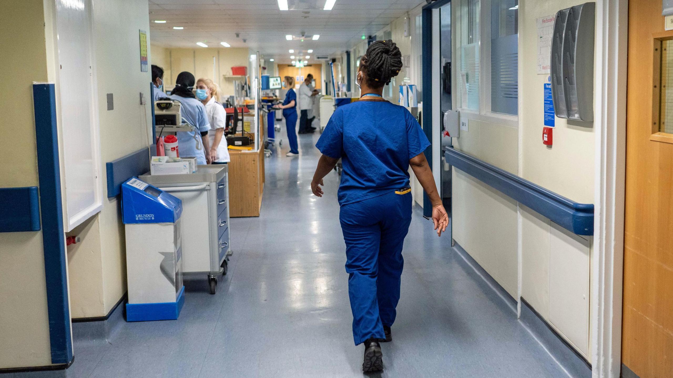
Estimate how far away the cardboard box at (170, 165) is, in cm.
375.2
